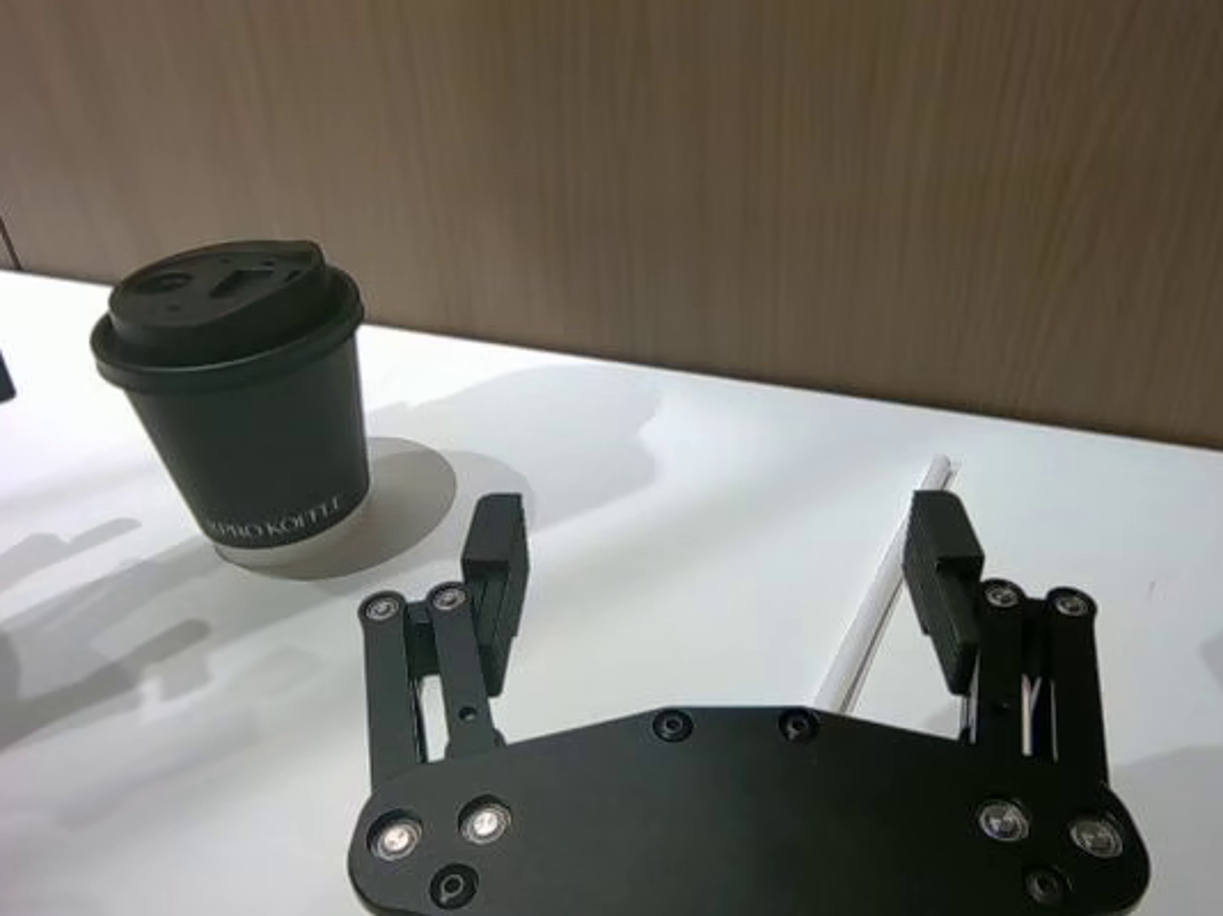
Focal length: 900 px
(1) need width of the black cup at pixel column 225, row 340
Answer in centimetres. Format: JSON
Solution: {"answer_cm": 7.9}
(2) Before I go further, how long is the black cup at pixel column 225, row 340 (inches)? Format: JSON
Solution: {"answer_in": 4.6}
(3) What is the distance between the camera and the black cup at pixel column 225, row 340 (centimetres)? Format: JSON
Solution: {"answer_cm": 29.3}
